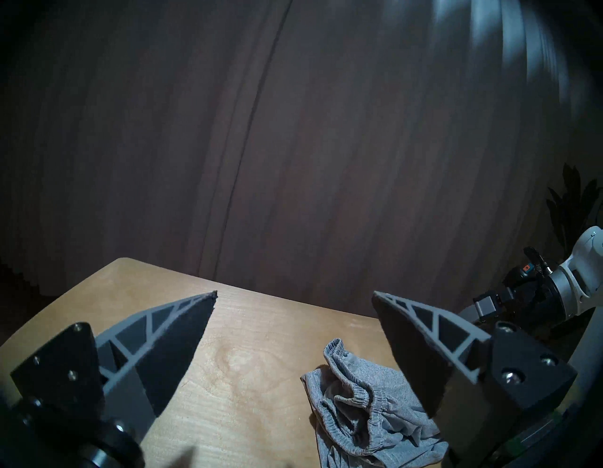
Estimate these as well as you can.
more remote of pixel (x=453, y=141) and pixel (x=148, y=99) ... Pixel (x=453, y=141)
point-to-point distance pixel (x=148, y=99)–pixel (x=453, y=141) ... 1309 millimeters
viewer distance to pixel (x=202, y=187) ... 922 millimeters
